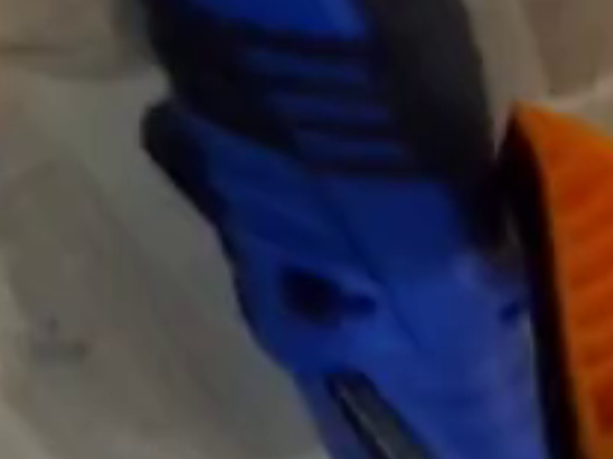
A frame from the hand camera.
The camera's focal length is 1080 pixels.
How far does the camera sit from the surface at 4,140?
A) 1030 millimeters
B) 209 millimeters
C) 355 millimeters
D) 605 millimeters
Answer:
B) 209 millimeters
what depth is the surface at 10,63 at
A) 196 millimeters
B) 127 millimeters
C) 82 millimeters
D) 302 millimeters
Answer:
A) 196 millimeters
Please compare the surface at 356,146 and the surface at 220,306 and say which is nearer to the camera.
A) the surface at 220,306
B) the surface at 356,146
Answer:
B) the surface at 356,146
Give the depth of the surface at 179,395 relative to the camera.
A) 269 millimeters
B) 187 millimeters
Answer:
A) 269 millimeters
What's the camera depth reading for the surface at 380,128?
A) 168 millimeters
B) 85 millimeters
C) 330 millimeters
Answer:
A) 168 millimeters
